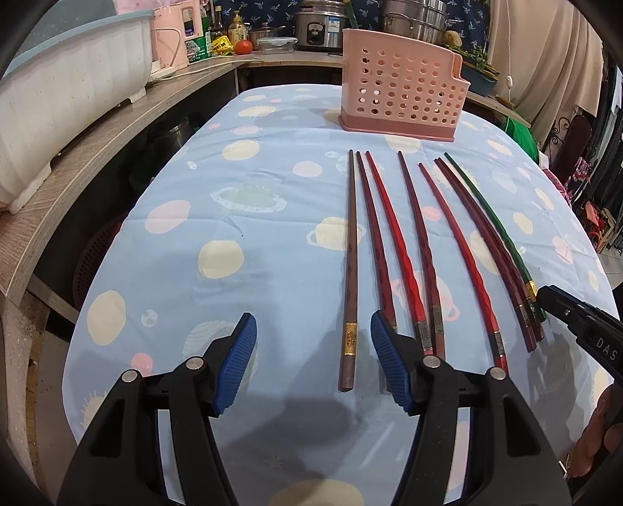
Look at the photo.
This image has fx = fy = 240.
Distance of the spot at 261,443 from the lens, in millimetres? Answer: Roughly 95 mm.
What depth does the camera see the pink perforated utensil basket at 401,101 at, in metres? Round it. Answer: Roughly 0.25 m.
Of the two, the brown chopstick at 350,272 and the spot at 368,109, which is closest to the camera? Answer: The brown chopstick at 350,272.
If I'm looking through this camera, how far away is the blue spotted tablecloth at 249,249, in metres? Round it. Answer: Roughly 0.17 m.
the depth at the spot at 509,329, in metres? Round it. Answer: Roughly 0.13 m.
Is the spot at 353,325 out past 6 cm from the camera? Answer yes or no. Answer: Yes.
